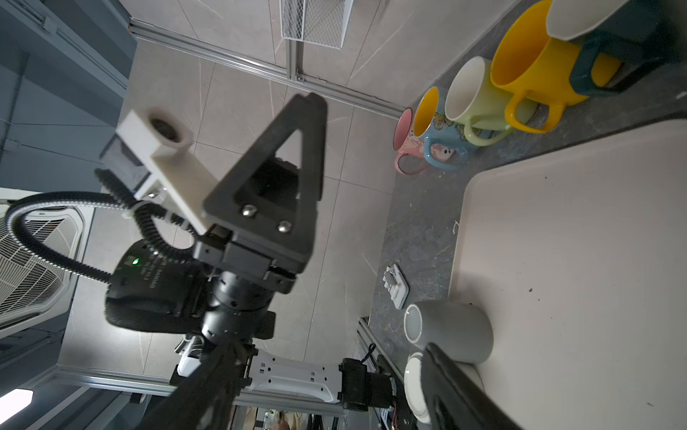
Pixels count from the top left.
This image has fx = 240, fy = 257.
[INFO] further back: pixel [395, 200] or pixel [606, 27]: Pixel [395, 200].
[INFO] 3D dist pixel [606, 27] to pixel [405, 374]: 43.4 cm.
[INFO] depth at pixel [278, 352]: 83.3 cm.
[INFO] pixel [405, 374] depth: 38.6 cm.
[INFO] pixel [307, 109]-to-pixel [532, 307] depth gap: 17.2 cm.
[INFO] pixel [155, 138] range from camera: 14.8 cm.
